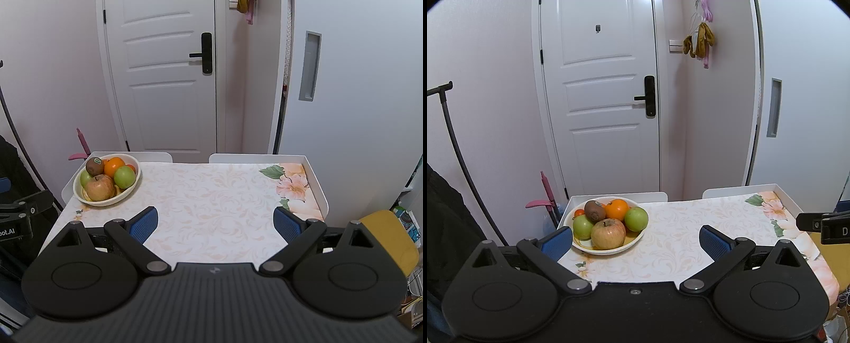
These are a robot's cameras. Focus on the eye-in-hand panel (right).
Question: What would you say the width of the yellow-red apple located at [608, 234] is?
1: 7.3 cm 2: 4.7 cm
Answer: 1

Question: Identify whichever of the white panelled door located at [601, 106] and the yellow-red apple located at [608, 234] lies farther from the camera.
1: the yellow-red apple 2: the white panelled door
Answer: 2

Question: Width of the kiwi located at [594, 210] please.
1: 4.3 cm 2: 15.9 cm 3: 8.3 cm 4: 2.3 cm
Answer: 1

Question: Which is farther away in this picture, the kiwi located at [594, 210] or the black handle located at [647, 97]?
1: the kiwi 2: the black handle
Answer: 2

